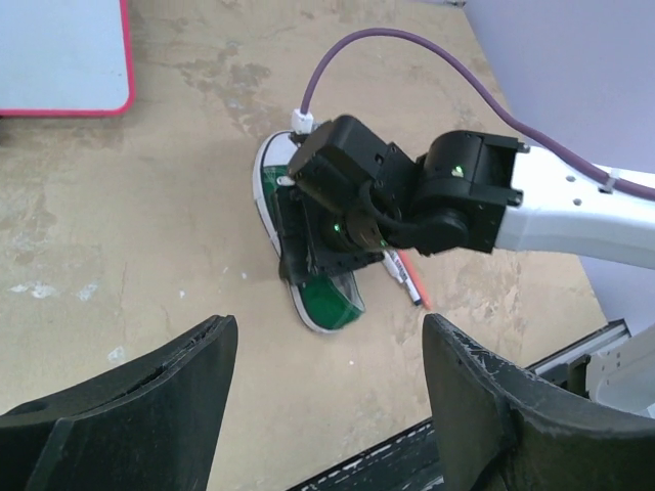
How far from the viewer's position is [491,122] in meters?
0.816

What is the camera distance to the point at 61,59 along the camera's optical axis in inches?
17.21

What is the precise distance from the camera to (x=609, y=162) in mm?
731

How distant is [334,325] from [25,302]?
30.2 centimetres

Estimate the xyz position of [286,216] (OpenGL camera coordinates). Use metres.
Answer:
(-0.041, 0.029, -0.445)

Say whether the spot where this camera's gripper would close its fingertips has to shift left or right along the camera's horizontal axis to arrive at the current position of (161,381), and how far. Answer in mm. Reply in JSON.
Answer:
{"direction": "left", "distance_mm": 33}

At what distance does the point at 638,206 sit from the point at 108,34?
1.587 feet

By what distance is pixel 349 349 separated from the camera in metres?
0.531

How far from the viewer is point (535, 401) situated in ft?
0.242

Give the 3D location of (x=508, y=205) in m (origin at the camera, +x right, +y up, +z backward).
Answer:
(0.118, 0.026, -0.280)

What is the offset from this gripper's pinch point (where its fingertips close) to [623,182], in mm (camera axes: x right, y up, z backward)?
(191, 67, -124)

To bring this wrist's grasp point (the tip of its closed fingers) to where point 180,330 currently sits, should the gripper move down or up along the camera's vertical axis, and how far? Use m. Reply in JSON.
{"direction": "down", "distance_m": 0.062}

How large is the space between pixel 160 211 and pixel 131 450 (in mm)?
450

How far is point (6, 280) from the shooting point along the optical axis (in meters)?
0.413

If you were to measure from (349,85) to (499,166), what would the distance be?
44.0 centimetres

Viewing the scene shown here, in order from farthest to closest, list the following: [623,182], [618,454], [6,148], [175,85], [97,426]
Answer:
[175,85]
[6,148]
[623,182]
[97,426]
[618,454]

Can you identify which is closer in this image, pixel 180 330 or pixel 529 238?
pixel 529 238

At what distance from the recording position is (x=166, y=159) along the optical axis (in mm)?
519

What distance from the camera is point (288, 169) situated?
35.0 centimetres

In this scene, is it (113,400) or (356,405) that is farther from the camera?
(356,405)

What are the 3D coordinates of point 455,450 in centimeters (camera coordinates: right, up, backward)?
(3.0, -4.8, -10.0)

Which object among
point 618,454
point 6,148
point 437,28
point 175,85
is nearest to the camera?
point 618,454

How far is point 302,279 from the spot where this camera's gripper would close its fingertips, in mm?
309

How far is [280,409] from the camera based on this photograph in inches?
18.63

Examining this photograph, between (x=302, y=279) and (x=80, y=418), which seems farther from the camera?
(x=302, y=279)

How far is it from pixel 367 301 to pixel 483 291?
207mm

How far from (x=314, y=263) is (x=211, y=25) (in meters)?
0.395
